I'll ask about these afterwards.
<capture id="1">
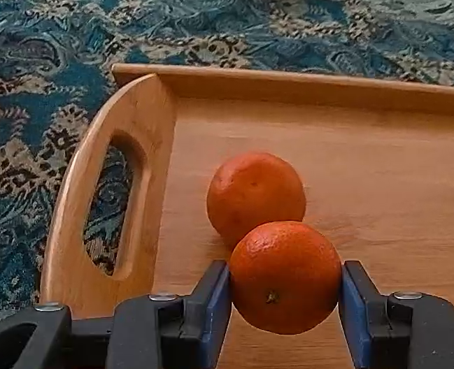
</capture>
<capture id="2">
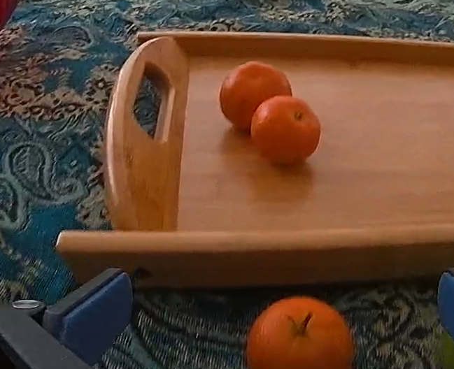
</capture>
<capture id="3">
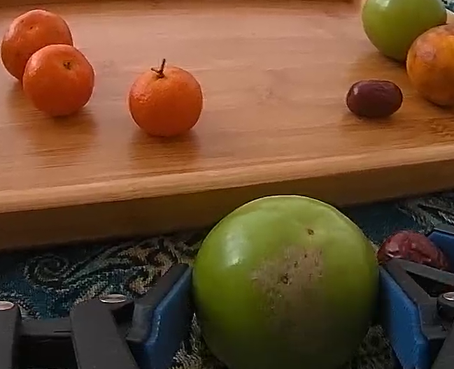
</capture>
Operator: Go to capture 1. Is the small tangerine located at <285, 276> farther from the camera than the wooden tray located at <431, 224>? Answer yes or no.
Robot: No.
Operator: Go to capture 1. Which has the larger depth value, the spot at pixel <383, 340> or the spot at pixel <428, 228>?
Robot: It would be the spot at pixel <428, 228>.
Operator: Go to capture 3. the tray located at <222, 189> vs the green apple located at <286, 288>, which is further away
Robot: The tray is the more distant one.
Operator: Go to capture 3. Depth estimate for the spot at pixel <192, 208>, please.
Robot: Its depth is about 19.7 centimetres.
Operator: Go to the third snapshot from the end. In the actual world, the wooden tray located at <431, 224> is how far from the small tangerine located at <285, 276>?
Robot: My estimate is 13.5 centimetres.
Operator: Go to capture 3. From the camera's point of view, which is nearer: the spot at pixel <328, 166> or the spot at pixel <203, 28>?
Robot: The spot at pixel <328, 166> is nearer.
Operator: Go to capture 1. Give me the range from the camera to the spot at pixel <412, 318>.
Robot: Looks like 9.7 centimetres.
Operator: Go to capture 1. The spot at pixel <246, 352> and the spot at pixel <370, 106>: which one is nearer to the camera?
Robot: The spot at pixel <246, 352> sits closer.
